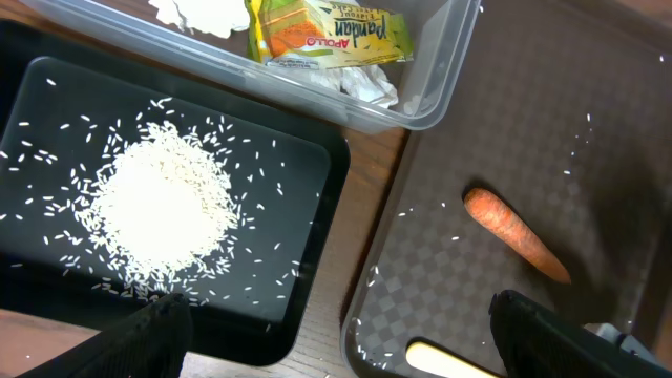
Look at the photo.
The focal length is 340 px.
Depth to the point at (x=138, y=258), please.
about 27.4 centimeters
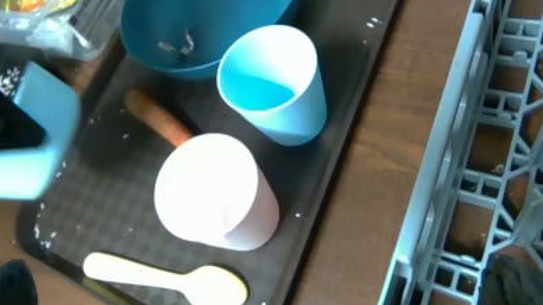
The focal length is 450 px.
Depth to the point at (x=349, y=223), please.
about 35.3 centimeters
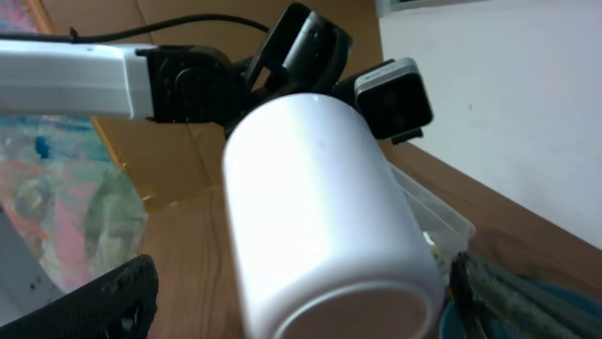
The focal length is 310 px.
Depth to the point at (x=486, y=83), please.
about 56.1 centimeters
